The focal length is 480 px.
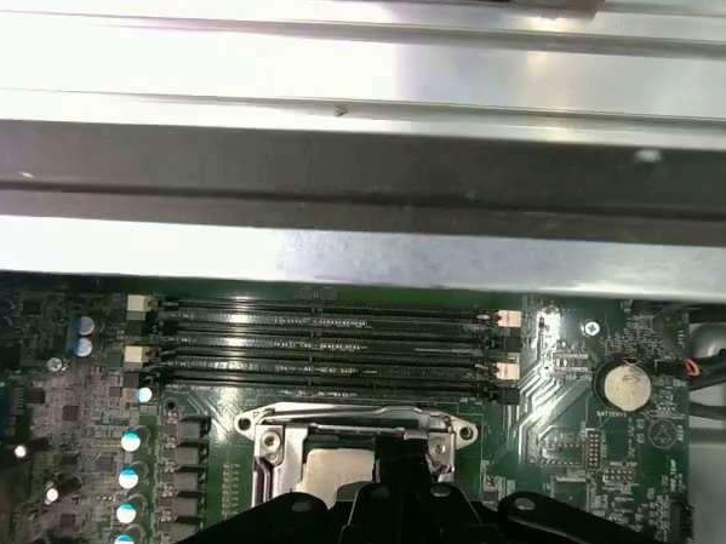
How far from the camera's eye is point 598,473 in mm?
201

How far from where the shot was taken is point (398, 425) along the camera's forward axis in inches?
7.73

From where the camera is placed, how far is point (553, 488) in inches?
7.92

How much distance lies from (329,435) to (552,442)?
95mm

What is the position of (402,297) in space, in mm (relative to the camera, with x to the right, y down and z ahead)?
(17, 11, 205)

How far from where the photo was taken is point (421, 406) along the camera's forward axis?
0.20 m

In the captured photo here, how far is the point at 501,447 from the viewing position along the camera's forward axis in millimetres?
202

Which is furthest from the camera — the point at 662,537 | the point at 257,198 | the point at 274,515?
the point at 662,537

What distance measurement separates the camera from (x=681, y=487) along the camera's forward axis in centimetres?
20.1

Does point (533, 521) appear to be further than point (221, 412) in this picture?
No

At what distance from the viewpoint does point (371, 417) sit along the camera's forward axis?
20.0cm

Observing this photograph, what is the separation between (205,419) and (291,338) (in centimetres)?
5.0

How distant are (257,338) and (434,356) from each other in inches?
2.97

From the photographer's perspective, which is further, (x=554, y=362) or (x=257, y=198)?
(x=554, y=362)

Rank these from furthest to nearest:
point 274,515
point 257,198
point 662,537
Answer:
point 662,537 → point 274,515 → point 257,198

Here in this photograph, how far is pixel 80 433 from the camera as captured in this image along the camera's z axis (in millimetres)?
204

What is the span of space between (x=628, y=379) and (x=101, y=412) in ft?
0.73

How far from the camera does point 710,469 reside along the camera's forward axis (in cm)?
21.4

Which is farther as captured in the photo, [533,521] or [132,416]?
[132,416]

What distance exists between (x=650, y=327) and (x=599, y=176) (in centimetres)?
17.9

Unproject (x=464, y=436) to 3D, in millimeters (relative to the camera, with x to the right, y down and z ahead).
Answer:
(43, 70, 203)

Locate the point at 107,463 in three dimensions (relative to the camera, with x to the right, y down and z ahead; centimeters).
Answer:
(-10.8, 8.1, 20.2)

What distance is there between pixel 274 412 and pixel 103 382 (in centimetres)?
7.5
